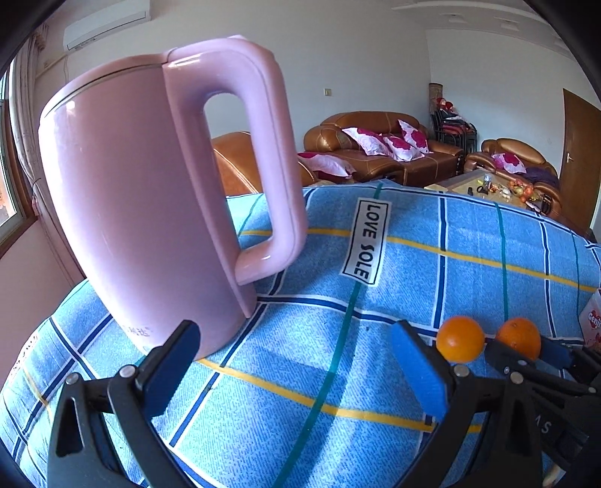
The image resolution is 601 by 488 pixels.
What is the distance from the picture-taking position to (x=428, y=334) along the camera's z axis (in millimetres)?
152

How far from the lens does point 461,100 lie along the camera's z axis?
7.847 ft

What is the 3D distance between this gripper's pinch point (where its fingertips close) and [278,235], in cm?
5.3

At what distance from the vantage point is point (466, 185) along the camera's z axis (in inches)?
48.11

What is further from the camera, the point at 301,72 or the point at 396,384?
the point at 301,72

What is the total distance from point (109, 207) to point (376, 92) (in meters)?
3.257

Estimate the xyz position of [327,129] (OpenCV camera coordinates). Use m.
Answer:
(0.333, -1.250, 1.991)

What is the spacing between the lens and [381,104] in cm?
240.3

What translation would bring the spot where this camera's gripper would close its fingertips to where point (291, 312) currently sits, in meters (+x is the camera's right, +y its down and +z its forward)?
(-0.002, 0.011, 0.053)

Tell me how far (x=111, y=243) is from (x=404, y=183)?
2098 millimetres

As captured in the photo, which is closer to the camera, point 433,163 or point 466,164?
point 433,163

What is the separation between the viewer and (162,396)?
65 mm

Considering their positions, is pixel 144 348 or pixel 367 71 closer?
pixel 144 348

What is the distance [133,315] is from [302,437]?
134 mm

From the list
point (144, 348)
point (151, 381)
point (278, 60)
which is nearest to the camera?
point (151, 381)

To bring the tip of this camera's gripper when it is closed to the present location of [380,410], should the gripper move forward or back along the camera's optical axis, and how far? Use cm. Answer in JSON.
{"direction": "back", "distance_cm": 2.0}

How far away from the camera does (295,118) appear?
2.015 metres

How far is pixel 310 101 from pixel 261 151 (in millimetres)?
2443

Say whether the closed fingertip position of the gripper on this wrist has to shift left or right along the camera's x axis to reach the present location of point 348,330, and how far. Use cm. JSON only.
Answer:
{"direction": "right", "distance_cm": 4.0}

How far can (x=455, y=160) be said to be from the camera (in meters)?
2.233

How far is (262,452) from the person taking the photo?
3.78 inches

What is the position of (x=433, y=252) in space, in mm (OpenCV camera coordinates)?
(132, -4, 189)

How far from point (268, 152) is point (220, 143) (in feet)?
3.244

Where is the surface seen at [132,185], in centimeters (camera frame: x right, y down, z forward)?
(-8.3, -3.7, 9.4)

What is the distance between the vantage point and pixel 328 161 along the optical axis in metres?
1.195

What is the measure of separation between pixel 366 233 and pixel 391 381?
0.457ft

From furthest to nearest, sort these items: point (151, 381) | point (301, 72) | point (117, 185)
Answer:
point (301, 72) > point (117, 185) > point (151, 381)
